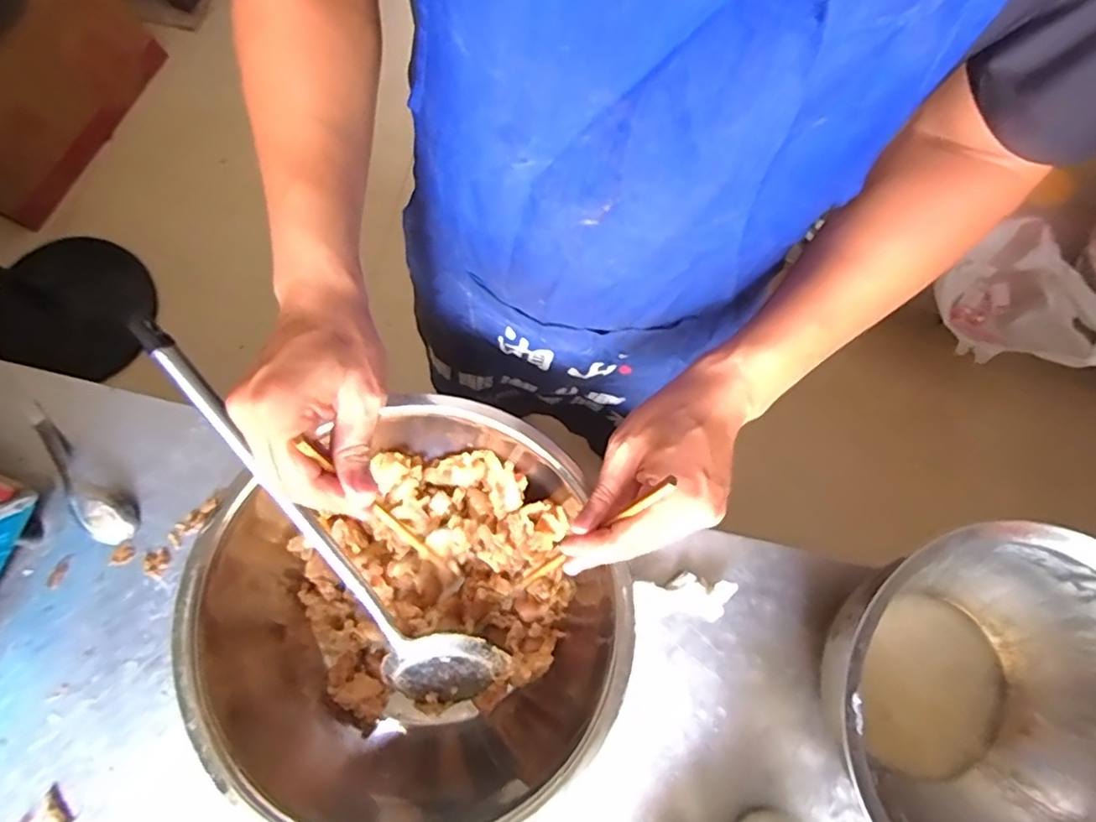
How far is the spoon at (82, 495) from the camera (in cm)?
56.3
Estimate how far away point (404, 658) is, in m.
0.43
